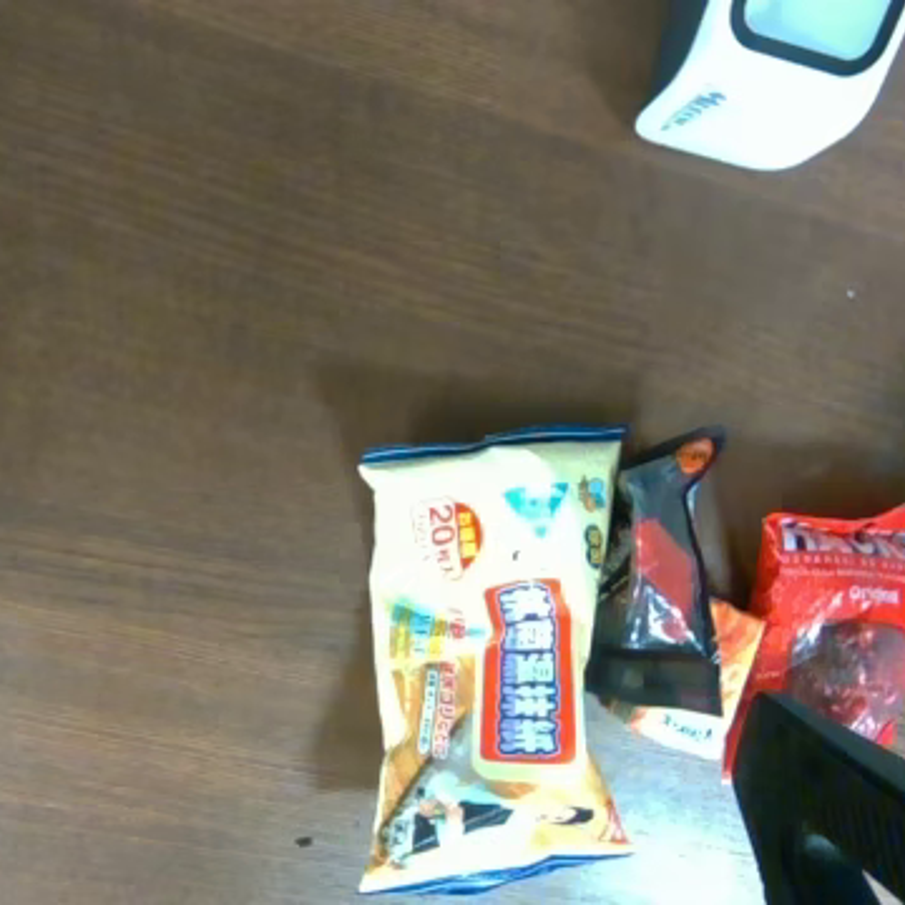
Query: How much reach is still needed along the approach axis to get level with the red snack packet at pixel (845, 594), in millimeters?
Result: 259 mm
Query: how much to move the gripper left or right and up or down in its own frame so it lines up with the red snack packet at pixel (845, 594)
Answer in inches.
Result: 10 in right / 7 in down
